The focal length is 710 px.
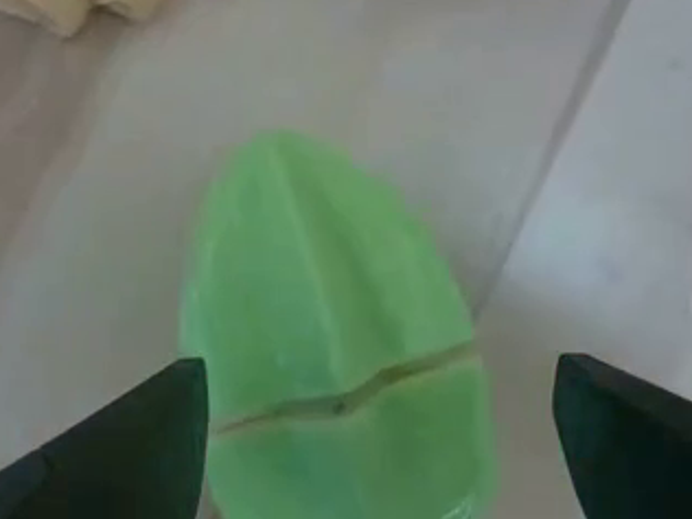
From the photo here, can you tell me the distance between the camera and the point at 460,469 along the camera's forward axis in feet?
0.39

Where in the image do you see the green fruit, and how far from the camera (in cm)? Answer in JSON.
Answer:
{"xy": [336, 388], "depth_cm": 11.0}

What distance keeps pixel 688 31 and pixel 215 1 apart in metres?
0.10

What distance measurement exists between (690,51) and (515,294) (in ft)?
0.21

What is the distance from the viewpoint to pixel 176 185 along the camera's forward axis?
147 millimetres

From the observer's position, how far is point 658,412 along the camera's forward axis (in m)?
0.08

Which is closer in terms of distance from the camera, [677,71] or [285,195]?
[285,195]

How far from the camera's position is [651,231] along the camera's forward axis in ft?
0.50

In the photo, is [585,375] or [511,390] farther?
[511,390]

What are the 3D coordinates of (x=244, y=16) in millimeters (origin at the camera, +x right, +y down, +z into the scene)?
(-21, -51, 148)

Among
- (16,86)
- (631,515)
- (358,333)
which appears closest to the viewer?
(631,515)

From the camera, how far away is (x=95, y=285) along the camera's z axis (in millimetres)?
146

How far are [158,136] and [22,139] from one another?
1.12 inches

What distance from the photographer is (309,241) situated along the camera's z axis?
11.4 cm

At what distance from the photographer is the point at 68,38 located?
14.6 centimetres

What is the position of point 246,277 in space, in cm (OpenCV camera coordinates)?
(-1.6, 0.3, 11.6)

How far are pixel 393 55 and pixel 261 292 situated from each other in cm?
6.4

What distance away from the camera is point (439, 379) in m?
0.12
